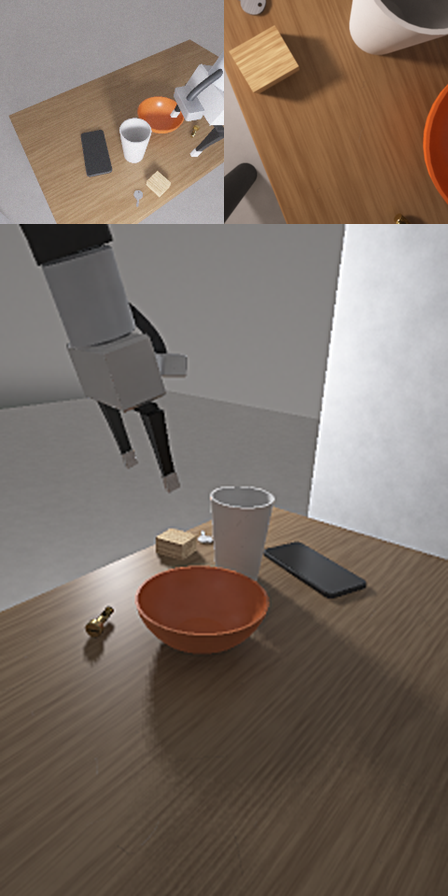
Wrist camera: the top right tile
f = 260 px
(1) Work out how far point 312,23 is from the cup at pixel 399,34. Use cm. Use a full sentence.
Solution: From point 312,23 to the cup at pixel 399,34 it is 11.7 cm.
(2) Taking the cup at pixel 399,34 as the reference, how far behind it is point 264,126 in depth? Use cm. Use a full sentence.
Solution: Along the depth axis, point 264,126 lies beyond the cup at pixel 399,34 by 9.1 cm.
(3) Of the key at pixel 253,6 and point 225,74, which sits deeper in the scene? Use a full sentence.
Solution: Of the key at pixel 253,6 and point 225,74, the one farther from the camera is point 225,74.
(4) Work out how far the block at pixel 264,60 is from the camera's viewpoint. Use cm. Use a full sentence.
Solution: From where the picture was taken, the block at pixel 264,60 is about 22.0 cm away.
(5) Work out how far the key at pixel 253,6 is from the block at pixel 264,60. Use cm. Use a full sentence.
Solution: The distance separating the key at pixel 253,6 and the block at pixel 264,60 is roughly 5.9 cm.
(6) the depth at point 369,65? Use cm. Use a full sentence.
Solution: Relative to the camera, point 369,65 sits at a depth of 25.4 cm.
